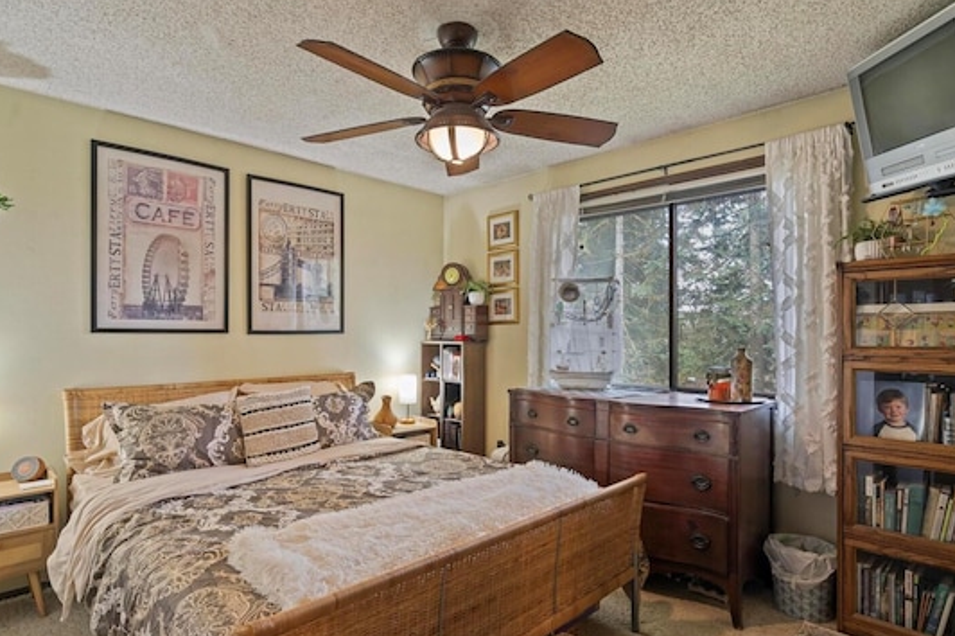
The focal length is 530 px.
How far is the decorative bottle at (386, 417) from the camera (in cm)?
413.7
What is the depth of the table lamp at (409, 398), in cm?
443.0
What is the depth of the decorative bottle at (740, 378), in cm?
293.4
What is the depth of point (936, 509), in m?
2.271
